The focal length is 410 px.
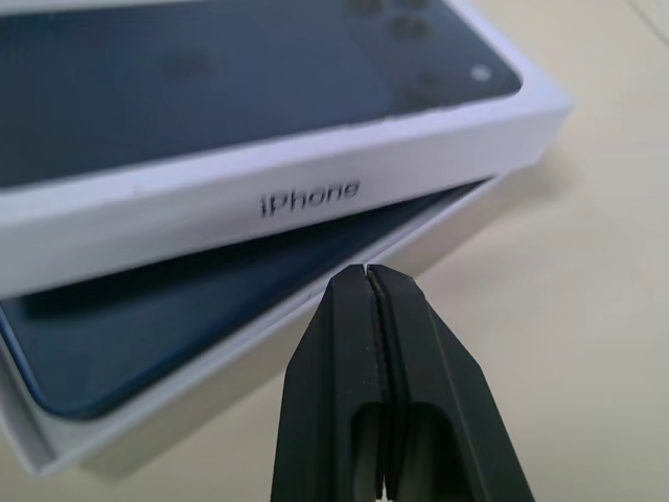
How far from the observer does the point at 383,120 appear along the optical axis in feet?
0.350

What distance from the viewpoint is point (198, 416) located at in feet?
0.376

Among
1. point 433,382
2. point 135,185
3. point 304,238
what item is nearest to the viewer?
point 433,382

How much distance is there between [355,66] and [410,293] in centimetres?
7.3

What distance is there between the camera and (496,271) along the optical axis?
0.150m

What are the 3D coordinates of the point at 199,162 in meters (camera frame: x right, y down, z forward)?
(-0.029, -0.020, 0.092)

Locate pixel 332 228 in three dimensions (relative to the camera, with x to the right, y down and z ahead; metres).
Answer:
(0.001, -0.007, 0.125)

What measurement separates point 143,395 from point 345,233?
0.233 feet

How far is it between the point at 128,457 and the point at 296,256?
7.0 centimetres

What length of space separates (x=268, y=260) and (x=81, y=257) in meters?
0.045

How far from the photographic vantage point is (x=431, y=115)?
0.111 meters

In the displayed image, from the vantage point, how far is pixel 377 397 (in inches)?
2.30

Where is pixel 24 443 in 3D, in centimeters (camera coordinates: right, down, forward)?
(-7.2, 4.6, 9.6)

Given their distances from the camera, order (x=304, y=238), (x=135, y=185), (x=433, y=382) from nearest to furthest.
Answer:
1. (x=433, y=382)
2. (x=135, y=185)
3. (x=304, y=238)

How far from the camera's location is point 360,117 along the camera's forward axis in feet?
0.347

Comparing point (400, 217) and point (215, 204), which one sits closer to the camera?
point (215, 204)

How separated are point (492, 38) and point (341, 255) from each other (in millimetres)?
91

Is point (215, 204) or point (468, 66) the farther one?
point (468, 66)

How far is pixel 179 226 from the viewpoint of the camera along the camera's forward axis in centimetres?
9.6

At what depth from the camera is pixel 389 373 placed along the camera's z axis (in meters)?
0.064

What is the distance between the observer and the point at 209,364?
4.38 inches

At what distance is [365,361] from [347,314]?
11 millimetres
